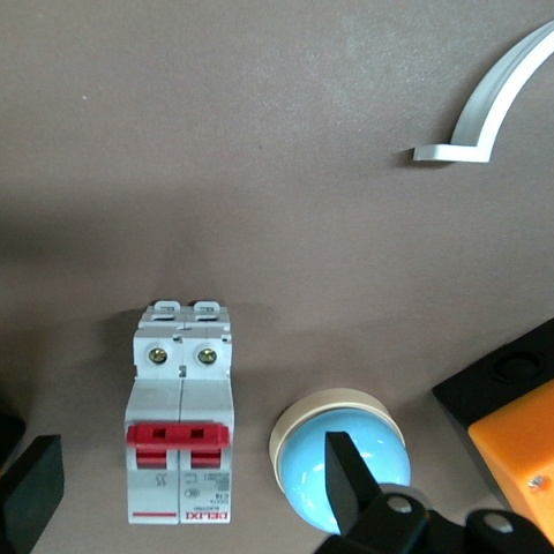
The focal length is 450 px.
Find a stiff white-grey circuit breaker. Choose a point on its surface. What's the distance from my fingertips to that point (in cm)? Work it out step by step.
Where the fingertips would meet: at (193, 441), depth ≈ 16.4 cm
Stiff white-grey circuit breaker: at (180, 404), depth ≈ 14.8 cm
Forward = object depth - fingertip depth = 14.8 - 16.4 = -1.6 cm
Right of the fingertips ≈ -0.3 cm
Down from the fingertips ≈ -1.8 cm
Straight-line distance = √(forward² + right² + down²) = √((-1.6)² + (-0.3)² + (-1.8)²) = 2.4 cm
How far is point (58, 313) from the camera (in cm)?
19.9
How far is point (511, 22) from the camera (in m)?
0.17
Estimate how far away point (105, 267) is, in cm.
19.4
